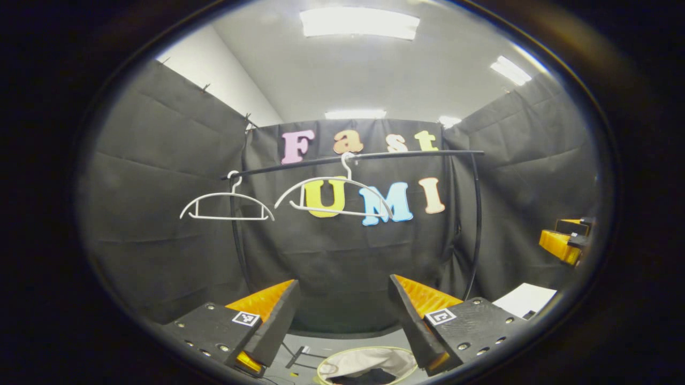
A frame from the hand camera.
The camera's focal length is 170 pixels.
> For the log: distance between the surface at (330,271) and the surface at (281,91)? Reply in plain English.
A straight line from the surface at (330,271) to the surface at (281,91) would be 285.8 cm long.
> What is the distance between the surface at (386,72) and the surface at (366,323), measured point to point? Reply in plain English.
The distance of the surface at (386,72) from the surface at (366,323) is about 318.7 cm.
> Say the depth of the surface at (330,271). Reply in plain English.
The surface at (330,271) sits 109.7 cm from the camera.
